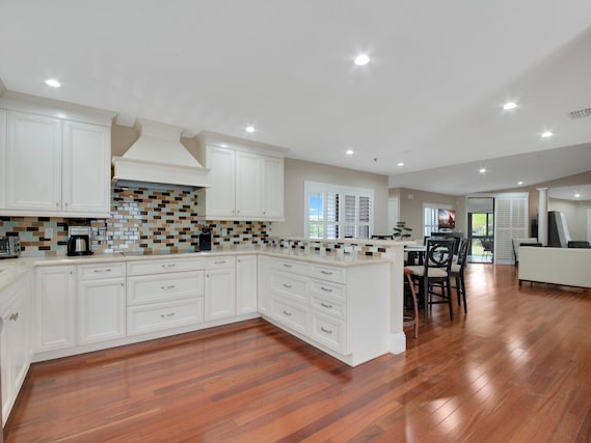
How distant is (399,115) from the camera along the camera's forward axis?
10.1 feet

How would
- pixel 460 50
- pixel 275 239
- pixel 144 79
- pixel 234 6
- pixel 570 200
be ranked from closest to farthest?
pixel 234 6 → pixel 460 50 → pixel 144 79 → pixel 275 239 → pixel 570 200

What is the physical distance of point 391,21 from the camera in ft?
5.41

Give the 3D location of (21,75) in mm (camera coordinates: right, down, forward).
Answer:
(-2168, -1155, 2176)

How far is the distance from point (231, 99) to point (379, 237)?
12.2 feet

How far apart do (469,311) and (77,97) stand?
5339 mm

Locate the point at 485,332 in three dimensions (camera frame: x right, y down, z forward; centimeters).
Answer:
(216, 127, 330)

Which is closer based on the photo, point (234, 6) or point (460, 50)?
point (234, 6)

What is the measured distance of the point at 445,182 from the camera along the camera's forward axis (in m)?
8.41

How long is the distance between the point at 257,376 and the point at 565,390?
2298 millimetres

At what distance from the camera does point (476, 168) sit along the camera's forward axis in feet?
22.4

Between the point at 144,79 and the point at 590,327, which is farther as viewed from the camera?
the point at 590,327

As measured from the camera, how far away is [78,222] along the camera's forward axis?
2.95m

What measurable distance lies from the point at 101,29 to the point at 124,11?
26 cm

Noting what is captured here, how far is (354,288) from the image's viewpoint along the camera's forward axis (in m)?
2.46

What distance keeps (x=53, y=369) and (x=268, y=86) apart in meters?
2.98

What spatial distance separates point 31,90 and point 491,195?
1178cm

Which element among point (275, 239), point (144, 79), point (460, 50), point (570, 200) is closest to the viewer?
point (460, 50)

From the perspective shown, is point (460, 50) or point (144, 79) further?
point (144, 79)

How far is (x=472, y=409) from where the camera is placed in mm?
1909

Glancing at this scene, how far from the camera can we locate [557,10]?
5.16 feet

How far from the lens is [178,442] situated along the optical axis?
5.10ft

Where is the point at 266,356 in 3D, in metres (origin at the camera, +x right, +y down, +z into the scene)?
(-0.27, 1.24, 2.58)
